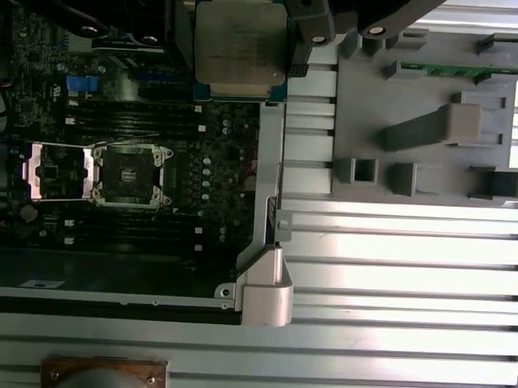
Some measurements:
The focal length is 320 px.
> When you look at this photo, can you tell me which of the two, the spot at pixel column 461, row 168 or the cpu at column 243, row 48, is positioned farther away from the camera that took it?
The spot at pixel column 461, row 168
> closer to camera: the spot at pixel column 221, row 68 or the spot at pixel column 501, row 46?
The spot at pixel column 221, row 68
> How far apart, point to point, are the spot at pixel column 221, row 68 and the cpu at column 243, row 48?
13 millimetres
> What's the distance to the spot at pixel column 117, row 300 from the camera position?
230 millimetres
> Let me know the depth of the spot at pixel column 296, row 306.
408 millimetres
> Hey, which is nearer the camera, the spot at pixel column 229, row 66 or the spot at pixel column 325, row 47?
The spot at pixel column 229, row 66
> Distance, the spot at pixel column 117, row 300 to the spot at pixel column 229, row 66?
182 millimetres
